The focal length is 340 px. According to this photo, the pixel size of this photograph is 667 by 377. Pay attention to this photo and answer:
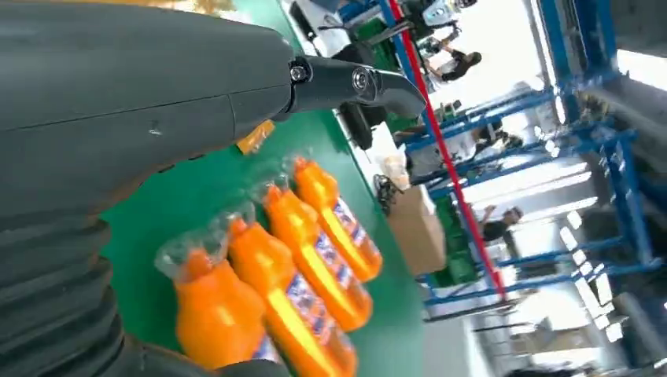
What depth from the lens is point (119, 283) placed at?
291mm

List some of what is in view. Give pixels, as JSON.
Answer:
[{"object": "bottles", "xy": [299, 276]}]

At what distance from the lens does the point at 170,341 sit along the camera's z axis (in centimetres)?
31.4

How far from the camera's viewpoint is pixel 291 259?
0.41m

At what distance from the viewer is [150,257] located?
0.32 metres

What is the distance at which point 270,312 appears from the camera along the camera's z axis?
1.265ft

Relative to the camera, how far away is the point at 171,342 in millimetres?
315
